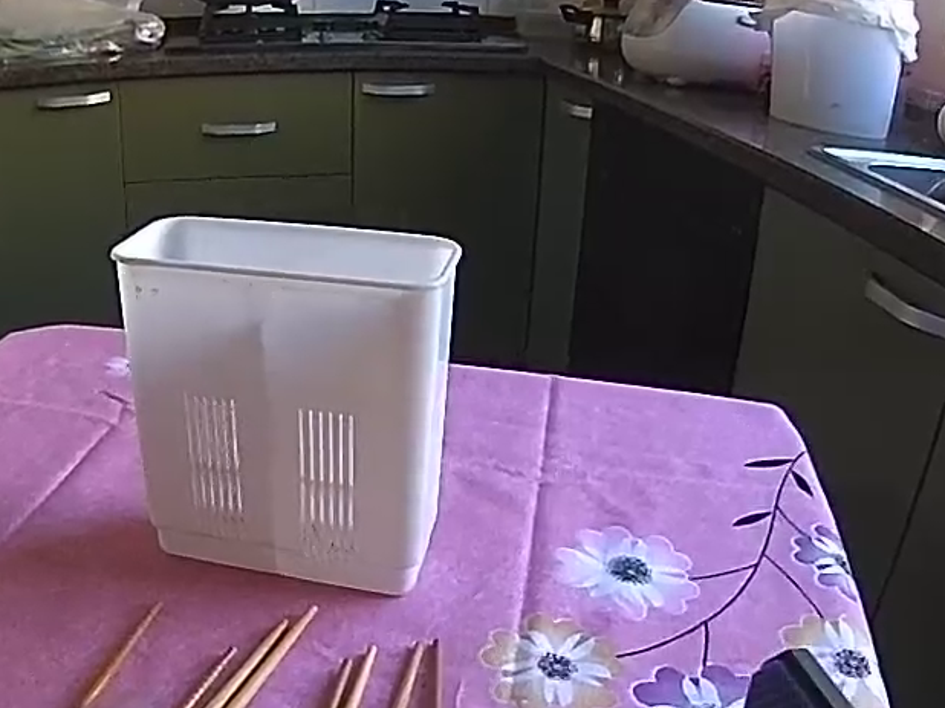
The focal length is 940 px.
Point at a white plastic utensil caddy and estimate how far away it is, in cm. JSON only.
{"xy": [285, 350], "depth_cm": 38.7}
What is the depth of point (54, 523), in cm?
48.6
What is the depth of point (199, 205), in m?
1.905
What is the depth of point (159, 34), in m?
1.856
